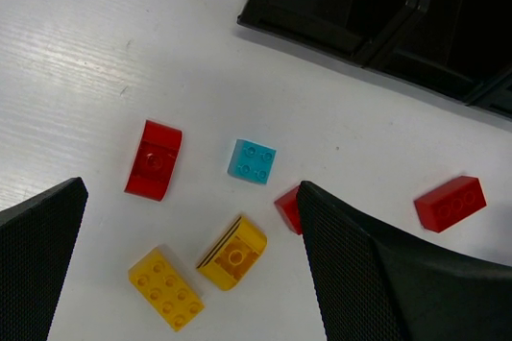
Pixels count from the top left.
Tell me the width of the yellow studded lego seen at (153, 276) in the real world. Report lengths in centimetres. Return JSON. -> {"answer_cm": 3}
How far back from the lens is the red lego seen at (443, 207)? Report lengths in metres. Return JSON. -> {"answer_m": 0.36}
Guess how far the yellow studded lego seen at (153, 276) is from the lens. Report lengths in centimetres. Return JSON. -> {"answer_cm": 31}
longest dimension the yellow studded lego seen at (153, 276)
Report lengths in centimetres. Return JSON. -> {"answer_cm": 7}
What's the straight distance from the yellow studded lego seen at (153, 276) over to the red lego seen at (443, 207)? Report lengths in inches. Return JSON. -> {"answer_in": 11}
